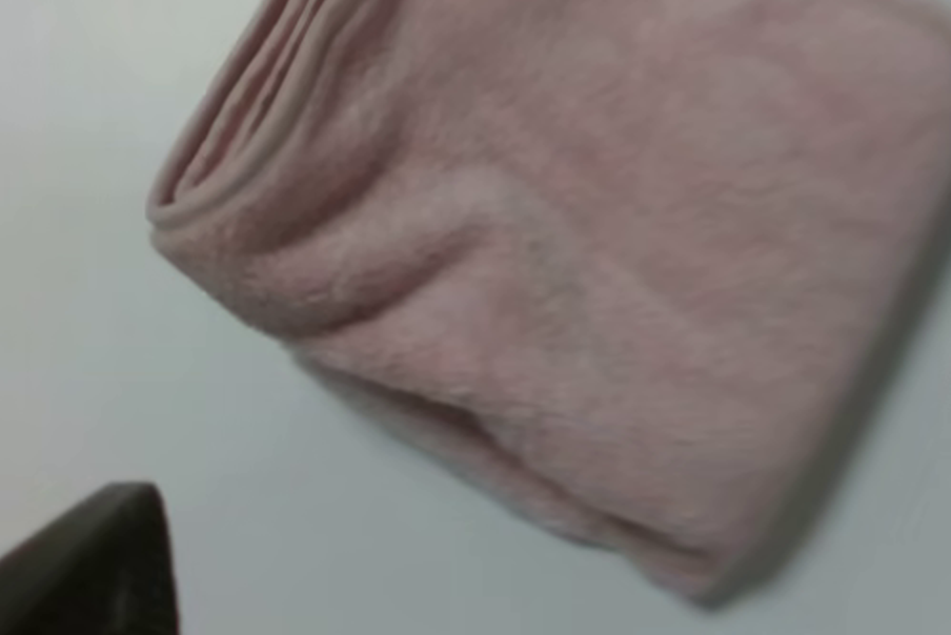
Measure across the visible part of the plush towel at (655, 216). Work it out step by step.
Real size ≈ 19.6 cm
Edges: (266, 0), (874, 338)
Apparent size = √((874 - 266)² + (338 - 0)²) = 696 px
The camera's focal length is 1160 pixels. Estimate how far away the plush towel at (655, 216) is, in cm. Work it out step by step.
Depth = focal length × real size / apparent size = 1160 × 19.6 / 696 = 32.7 cm
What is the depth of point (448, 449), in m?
0.347
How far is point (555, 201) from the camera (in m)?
0.324
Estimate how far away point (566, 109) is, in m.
0.327
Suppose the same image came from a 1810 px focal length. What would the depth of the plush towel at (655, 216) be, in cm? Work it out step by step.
Depth = focal length × real size / apparent size = 1810 × 19.6 / 696 = 51.0 cm
